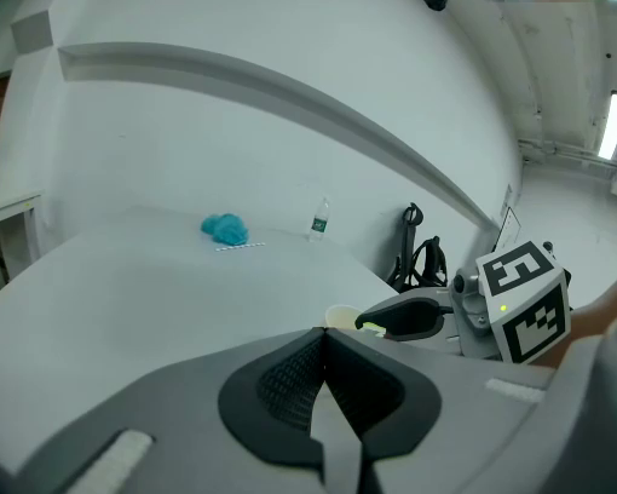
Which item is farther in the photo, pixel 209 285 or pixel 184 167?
pixel 184 167

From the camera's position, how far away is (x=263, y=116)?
786 millimetres

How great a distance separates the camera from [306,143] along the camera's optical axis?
90.8 cm

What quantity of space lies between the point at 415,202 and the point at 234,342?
5.119 ft

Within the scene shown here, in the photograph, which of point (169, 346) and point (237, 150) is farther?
point (237, 150)

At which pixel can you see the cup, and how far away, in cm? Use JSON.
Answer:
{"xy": [342, 319], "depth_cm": 26.9}

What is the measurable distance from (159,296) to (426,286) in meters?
1.311

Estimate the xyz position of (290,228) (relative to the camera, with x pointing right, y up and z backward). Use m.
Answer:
(-0.102, 0.109, -1.054)

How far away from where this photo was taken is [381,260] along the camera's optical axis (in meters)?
1.441

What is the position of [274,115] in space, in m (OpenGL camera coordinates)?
(-0.182, 0.661, -0.800)

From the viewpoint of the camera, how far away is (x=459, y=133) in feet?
3.603

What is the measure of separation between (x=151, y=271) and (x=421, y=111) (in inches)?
61.31

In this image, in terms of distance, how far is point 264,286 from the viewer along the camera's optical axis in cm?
42.2

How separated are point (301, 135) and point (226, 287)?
86.3cm

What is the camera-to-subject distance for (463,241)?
1884mm

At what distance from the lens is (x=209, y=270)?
1.342 ft

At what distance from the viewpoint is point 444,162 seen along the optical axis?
1.142 metres
